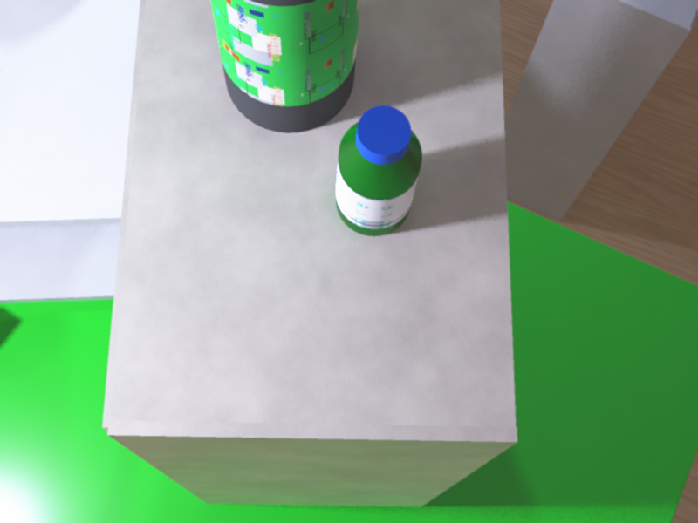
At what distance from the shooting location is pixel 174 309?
0.627 m

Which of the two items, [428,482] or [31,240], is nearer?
[428,482]

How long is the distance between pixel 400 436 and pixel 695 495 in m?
1.661

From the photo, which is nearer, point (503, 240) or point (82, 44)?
point (503, 240)

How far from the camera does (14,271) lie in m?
1.214

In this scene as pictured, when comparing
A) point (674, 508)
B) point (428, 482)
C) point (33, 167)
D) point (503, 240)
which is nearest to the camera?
point (503, 240)

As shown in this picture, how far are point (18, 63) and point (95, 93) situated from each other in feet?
0.281

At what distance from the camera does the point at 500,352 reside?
0.625m

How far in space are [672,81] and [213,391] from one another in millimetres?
2011

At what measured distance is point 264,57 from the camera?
1.879ft

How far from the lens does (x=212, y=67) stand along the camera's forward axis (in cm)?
67.9

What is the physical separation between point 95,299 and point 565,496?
24.08 inches

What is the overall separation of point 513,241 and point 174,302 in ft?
2.334

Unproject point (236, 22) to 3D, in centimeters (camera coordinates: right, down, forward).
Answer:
(-6.2, -13.2, 54.9)

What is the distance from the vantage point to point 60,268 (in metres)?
1.217

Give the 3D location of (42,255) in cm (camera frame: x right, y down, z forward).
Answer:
(-37.6, -0.7, 122.1)

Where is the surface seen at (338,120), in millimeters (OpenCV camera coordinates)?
(-7, -95, 670)

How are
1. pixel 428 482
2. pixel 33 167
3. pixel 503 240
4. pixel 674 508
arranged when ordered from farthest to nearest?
pixel 674 508, pixel 33 167, pixel 428 482, pixel 503 240

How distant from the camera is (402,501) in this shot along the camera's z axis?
3.558 ft

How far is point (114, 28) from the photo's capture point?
40.02 inches

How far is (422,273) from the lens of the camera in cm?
63.9

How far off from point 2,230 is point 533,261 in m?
0.662

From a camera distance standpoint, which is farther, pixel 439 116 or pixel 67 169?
pixel 67 169
